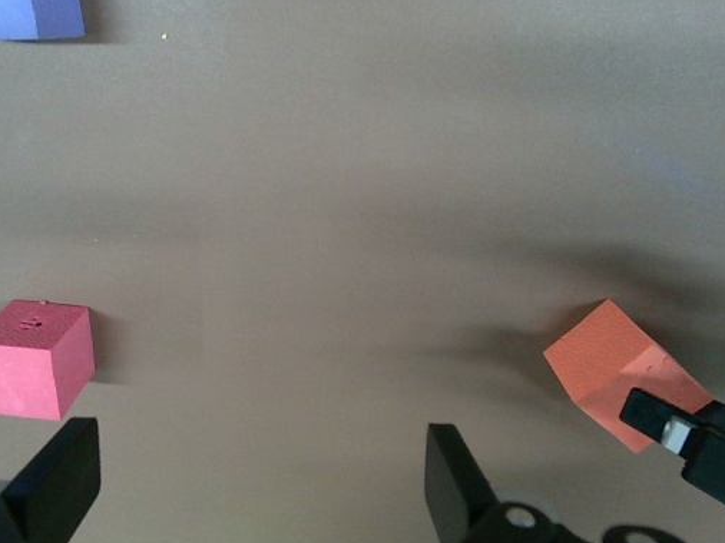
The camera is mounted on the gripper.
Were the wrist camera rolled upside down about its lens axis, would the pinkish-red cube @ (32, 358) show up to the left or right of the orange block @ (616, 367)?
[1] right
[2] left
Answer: [1]
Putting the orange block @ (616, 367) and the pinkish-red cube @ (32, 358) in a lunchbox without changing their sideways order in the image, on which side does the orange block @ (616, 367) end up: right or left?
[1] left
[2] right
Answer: [2]
